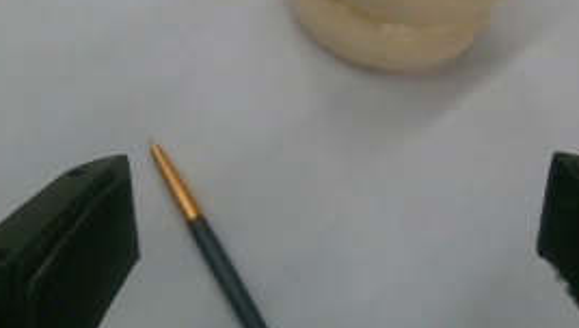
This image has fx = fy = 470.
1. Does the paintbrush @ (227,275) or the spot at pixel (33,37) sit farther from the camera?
spot at pixel (33,37)
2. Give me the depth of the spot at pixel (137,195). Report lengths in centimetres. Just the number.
18.8
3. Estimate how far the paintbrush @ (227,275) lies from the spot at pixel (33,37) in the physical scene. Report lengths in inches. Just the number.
5.6
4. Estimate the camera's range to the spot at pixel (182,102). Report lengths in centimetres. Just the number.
20.7
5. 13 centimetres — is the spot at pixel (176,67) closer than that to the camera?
No
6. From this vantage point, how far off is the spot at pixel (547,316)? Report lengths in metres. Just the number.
0.184
